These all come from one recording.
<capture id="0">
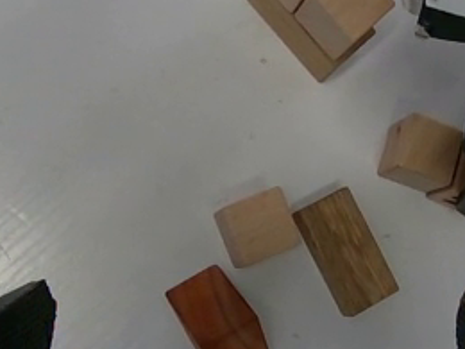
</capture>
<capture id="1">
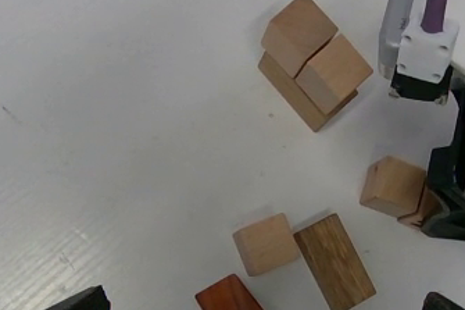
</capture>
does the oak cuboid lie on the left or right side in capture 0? right
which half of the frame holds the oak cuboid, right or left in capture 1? right
